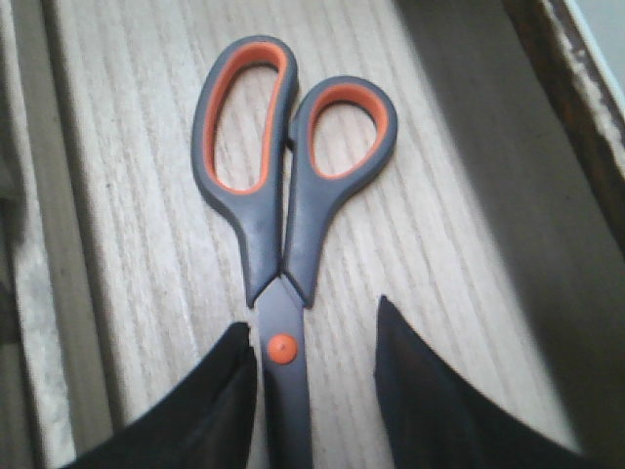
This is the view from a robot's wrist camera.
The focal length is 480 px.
> I'd like the distance from the camera to the point at (489, 246). I need it in cm.
roughly 19.9 centimetres
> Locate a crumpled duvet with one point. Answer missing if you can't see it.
missing
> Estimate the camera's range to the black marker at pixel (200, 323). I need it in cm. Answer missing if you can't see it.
missing
